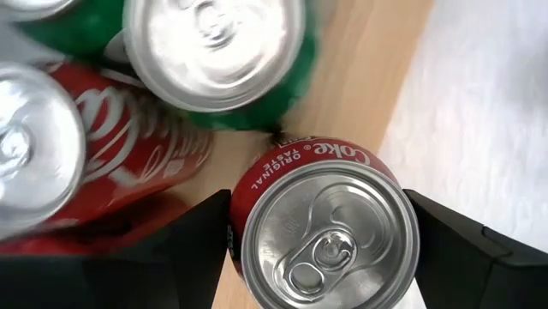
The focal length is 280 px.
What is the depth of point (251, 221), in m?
0.082
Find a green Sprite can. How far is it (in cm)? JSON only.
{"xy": [217, 51], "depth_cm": 8.2}
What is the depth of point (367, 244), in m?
0.083
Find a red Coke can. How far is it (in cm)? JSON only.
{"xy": [325, 232], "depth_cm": 8.2}
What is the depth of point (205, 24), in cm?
8.0
